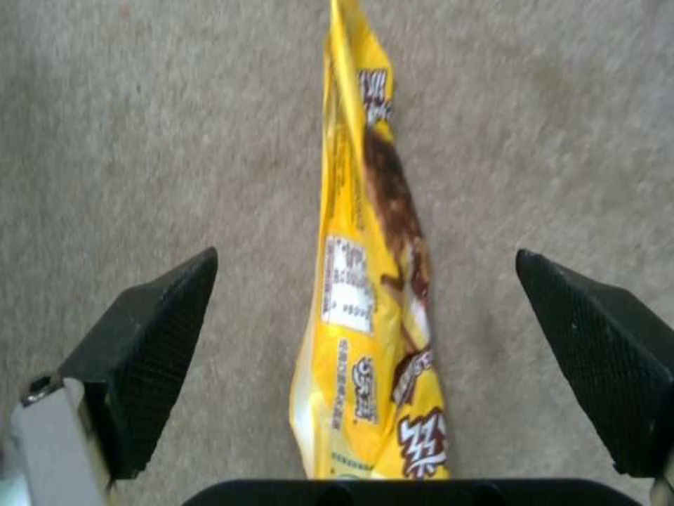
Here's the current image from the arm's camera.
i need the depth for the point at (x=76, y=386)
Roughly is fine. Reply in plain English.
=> The camera is separated from the point at (x=76, y=386) by 3 inches.
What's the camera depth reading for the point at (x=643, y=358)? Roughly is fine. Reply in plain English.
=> The point at (x=643, y=358) sits 3 inches from the camera.
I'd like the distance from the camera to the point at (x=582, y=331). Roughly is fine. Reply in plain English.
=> The camera sees the point at (x=582, y=331) at a depth of 4 inches.
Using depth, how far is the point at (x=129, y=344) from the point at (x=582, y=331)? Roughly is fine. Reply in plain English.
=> The distance separating the point at (x=129, y=344) and the point at (x=582, y=331) is roughly 4 inches.
